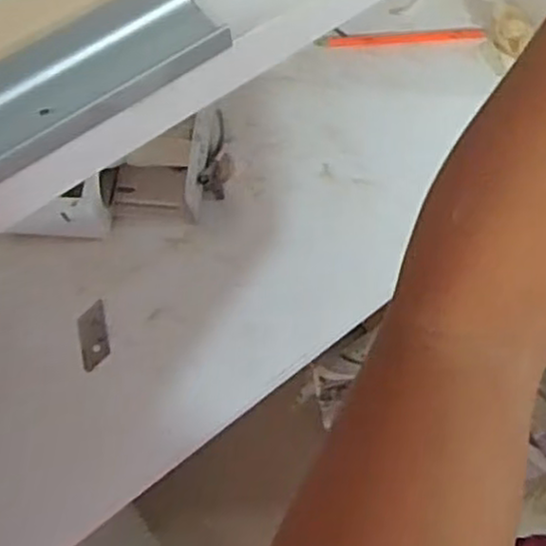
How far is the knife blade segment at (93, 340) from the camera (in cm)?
49.8
